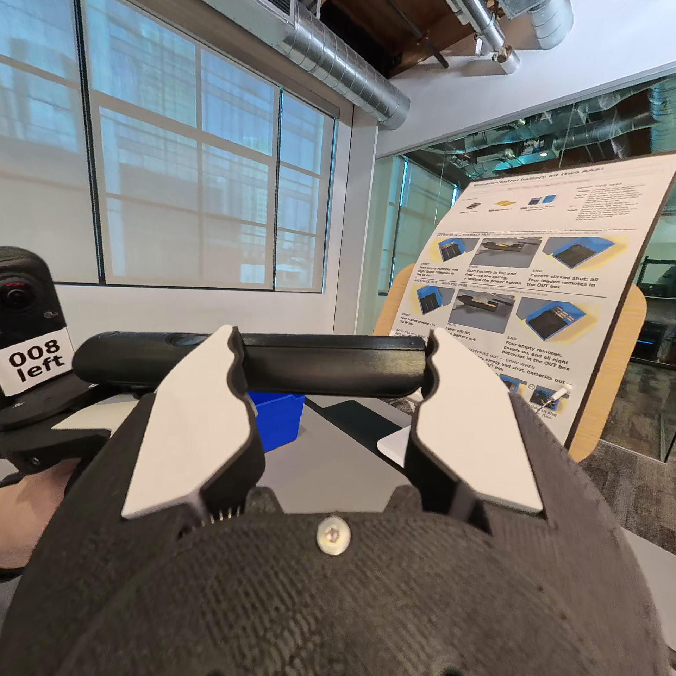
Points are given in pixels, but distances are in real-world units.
Operator: what is distance between the spot at pixel (81, 143) and the spot at pixel (113, 68)
Reply in plain English.
Robot: Somewhere around 0.60 meters.
Operator: the spot at pixel (367, 559) or the spot at pixel (113, 68) nearer to camera
Reply in plain English.
Robot: The spot at pixel (367, 559) is closest.
Operator: Which has more distance from the camera: the spot at pixel (315, 324) or the spot at pixel (126, 309)? Reply in plain English.
Robot: The spot at pixel (315, 324), it's more distant.
Operator: Let me check the distance from the spot at pixel (315, 324) to the spot at pixel (119, 113). Reply in plain English.
Robot: My estimate is 2.59 meters.
Operator: What is the distance between the camera and the spot at pixel (119, 113)? Reply in plain English.
Robot: It's 2.15 meters away.
Operator: distance camera the spot at pixel (81, 143)
Reply in plain English.
Robot: Maybe 2.06 meters.
Operator: How far off is the spot at pixel (345, 22) from whoever took this picture? Reply in plain English.
Robot: 2.71 meters or so.
